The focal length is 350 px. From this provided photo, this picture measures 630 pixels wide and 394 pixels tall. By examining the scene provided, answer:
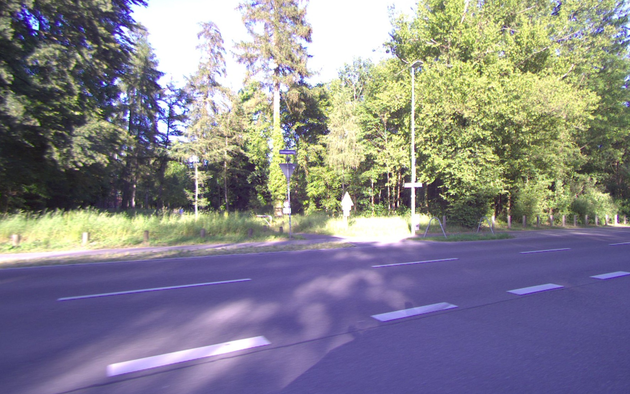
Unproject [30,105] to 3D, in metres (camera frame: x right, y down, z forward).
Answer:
(-11.18, -3.44, 13.99)

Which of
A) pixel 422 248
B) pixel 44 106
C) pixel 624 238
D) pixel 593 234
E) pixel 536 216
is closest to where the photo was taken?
pixel 422 248

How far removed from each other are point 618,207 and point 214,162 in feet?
152

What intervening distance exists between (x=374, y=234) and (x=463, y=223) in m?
7.15

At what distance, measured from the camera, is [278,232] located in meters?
16.2

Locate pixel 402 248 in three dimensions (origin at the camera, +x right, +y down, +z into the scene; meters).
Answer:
(2.81, 1.59, 11.13)

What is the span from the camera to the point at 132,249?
10.6 m

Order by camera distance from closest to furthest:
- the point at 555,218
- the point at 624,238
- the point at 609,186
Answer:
the point at 624,238 < the point at 555,218 < the point at 609,186

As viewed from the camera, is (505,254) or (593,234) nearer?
(505,254)

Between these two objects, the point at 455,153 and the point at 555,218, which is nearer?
the point at 455,153

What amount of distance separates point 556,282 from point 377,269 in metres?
3.50

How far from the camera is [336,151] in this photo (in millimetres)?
23356

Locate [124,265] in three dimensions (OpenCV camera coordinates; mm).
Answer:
(-4151, 1440, 7682)

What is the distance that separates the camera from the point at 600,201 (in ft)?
98.3

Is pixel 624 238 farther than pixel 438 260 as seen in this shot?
Yes

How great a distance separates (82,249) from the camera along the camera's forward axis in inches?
416

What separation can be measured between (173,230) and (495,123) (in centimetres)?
1681

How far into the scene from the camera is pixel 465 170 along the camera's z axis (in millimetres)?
20920

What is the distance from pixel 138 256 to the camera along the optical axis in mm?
8986

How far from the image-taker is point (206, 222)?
1494 centimetres

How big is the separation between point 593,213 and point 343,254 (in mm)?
28923

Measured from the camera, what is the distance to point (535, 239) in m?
15.1

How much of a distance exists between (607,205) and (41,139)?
40191 millimetres
